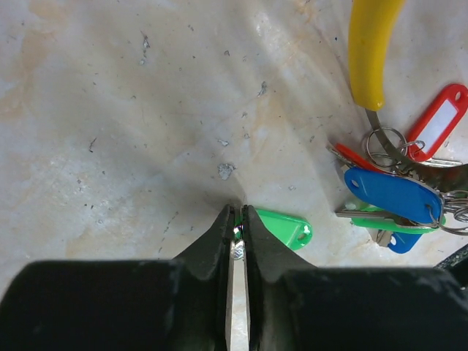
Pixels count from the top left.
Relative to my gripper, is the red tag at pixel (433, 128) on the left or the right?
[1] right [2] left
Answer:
1
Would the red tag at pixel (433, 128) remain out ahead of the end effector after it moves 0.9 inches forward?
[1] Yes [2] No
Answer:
1
